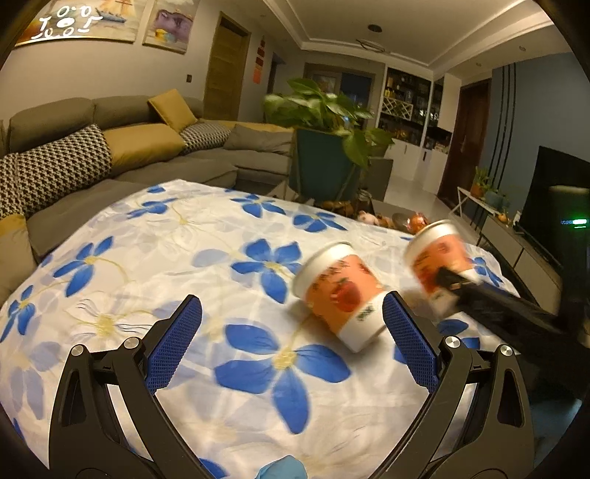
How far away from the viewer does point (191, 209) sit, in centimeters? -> 31.2
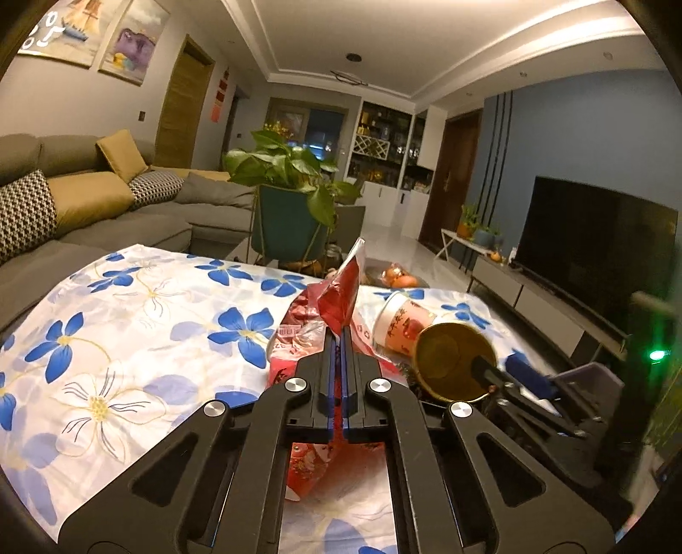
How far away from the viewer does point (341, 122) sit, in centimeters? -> 415.6
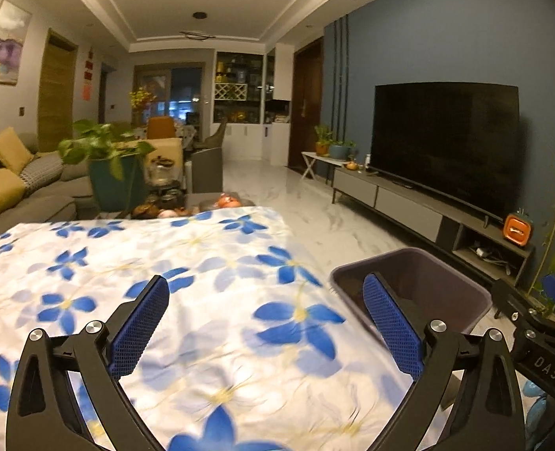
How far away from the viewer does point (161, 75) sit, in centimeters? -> 361.8
